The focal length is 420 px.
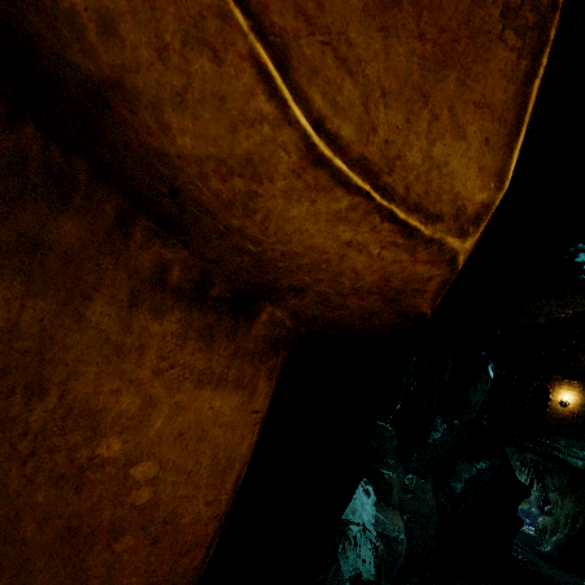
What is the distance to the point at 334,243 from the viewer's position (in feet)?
6.00

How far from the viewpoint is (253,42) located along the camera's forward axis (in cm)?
130

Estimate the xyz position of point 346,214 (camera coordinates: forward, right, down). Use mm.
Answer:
(1692, 208, -297)

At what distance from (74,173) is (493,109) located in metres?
1.79

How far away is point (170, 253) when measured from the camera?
201cm

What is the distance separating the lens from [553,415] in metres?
37.9

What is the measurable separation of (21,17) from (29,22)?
3 centimetres

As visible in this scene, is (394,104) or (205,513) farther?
(205,513)

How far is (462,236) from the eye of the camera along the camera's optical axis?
1.84 metres

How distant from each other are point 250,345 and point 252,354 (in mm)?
50

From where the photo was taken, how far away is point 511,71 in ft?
6.06

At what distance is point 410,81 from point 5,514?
2.43 meters

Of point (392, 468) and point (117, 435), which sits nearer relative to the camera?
point (117, 435)

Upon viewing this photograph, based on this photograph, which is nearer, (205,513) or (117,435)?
(117,435)

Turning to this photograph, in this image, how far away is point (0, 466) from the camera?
1634 millimetres

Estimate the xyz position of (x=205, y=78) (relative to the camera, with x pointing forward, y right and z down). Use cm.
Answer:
(137, -28, -68)

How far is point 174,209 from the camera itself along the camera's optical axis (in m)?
1.82

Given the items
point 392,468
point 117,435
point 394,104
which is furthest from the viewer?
point 392,468

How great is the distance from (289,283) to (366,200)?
64 centimetres

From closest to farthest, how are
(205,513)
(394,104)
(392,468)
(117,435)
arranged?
(394,104) → (117,435) → (205,513) → (392,468)

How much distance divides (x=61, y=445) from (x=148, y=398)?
1.38ft

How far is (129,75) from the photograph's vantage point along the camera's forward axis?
1.38 metres

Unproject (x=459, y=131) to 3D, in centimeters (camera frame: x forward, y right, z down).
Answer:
(181, 67, -64)
